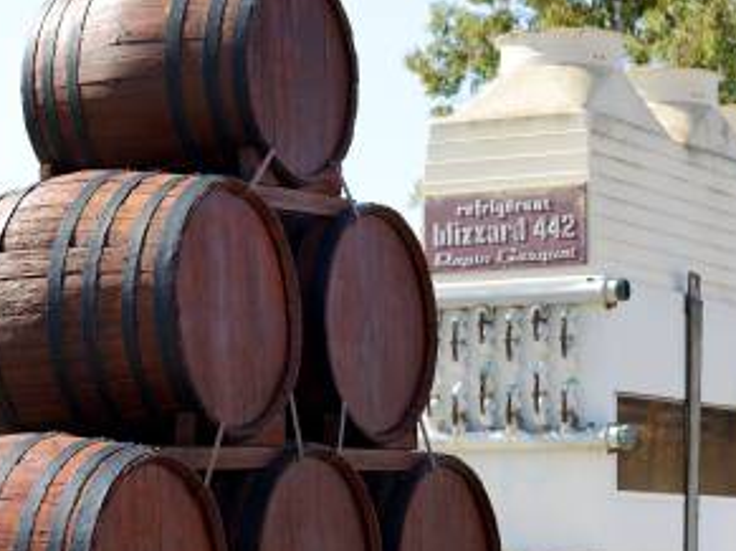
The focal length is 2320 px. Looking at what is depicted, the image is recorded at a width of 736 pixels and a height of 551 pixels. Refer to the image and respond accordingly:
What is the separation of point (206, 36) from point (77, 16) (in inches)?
21.6

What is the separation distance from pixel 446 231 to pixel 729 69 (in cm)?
1954

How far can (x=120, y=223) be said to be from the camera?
7.30 metres

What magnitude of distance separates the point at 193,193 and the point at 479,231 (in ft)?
14.0

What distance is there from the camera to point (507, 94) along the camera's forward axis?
38.5ft

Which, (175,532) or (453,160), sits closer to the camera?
(175,532)

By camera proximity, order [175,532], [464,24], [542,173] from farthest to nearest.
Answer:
[464,24] → [542,173] → [175,532]

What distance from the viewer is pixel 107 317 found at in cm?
722

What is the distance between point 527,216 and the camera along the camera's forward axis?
11.4 metres

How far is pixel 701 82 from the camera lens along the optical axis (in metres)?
13.0

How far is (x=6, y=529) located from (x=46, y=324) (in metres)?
0.81

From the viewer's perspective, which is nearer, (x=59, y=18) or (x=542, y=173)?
(x=59, y=18)

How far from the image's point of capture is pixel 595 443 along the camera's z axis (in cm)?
1104

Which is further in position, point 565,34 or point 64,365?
point 565,34

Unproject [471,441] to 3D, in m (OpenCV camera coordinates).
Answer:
(0.51, 0.81, 11.28)

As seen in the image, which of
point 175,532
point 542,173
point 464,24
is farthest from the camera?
point 464,24

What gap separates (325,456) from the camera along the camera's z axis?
789 centimetres

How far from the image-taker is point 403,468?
8515mm

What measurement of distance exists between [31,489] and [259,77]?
191 cm

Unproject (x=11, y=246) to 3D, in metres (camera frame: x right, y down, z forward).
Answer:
(-1.14, -0.09, 7.44)

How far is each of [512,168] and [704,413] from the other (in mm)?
1783

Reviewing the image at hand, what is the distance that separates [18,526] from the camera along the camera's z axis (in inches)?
264

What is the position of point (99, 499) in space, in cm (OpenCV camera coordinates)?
(-77, 65, 666)
